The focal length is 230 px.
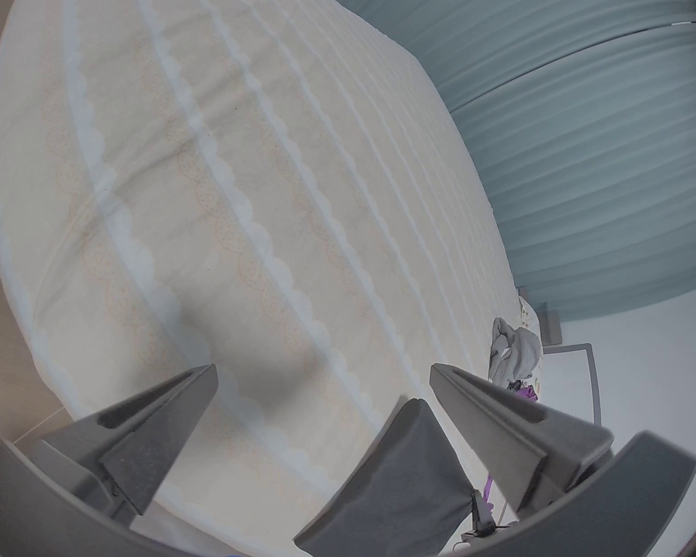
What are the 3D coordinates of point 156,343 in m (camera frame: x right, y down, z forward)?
(-0.101, 0.038, 0.099)

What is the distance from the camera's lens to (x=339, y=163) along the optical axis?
23.5 cm

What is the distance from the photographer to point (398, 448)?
20.3 cm

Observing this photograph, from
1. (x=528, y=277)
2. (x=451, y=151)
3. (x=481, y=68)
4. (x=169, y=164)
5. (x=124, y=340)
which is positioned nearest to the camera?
(x=124, y=340)

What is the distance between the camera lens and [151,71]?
0.318 feet

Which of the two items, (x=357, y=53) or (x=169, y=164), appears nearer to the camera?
(x=169, y=164)

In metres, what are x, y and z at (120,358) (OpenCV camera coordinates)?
(-0.114, 0.045, 0.084)

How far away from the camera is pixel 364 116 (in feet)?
0.97

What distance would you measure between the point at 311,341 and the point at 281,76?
0.888ft

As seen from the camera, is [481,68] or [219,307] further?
[481,68]

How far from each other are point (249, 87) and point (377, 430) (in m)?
0.35

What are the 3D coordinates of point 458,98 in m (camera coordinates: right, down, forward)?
(0.705, -1.066, 1.108)

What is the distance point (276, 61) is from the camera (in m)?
0.19

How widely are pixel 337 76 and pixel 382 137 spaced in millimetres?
115

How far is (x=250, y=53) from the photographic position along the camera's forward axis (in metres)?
0.16

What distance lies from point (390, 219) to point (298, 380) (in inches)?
8.40

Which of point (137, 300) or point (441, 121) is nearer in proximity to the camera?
point (137, 300)

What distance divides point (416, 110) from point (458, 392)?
2.159 ft

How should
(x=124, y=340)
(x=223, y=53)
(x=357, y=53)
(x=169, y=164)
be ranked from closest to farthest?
(x=124, y=340)
(x=169, y=164)
(x=223, y=53)
(x=357, y=53)

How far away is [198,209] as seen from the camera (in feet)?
0.41

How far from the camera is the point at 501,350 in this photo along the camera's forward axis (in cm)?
54.4

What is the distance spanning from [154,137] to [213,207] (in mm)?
65

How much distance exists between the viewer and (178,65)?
0.367 feet
